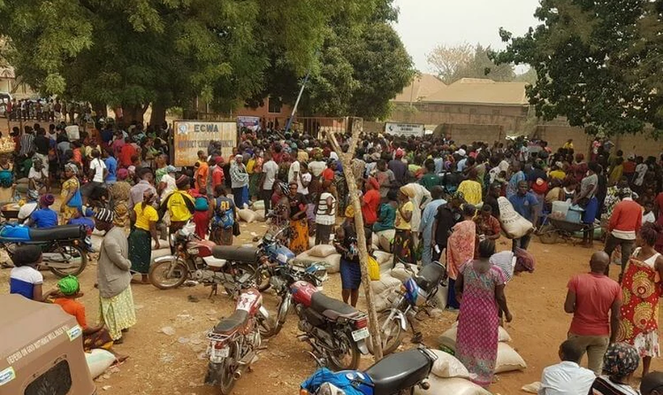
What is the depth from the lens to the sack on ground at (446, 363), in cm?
441.8
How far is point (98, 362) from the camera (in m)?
4.848
